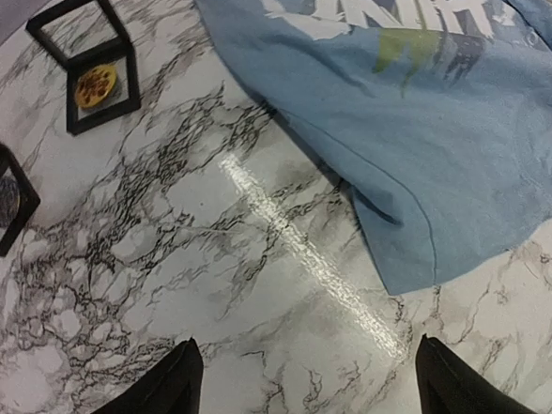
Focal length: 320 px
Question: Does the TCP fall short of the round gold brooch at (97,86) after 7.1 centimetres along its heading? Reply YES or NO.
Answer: YES

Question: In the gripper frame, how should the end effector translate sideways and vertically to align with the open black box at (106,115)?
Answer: left by 16.2 centimetres, then up by 5.6 centimetres

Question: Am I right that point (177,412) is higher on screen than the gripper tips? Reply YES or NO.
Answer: NO

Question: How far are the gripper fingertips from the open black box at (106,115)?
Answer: 23.3 centimetres

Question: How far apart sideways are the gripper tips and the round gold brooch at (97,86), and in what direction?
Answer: left by 17.3 centimetres

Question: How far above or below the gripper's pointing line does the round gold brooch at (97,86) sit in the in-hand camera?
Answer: up by 8.0 centimetres

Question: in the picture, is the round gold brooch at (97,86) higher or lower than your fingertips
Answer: higher

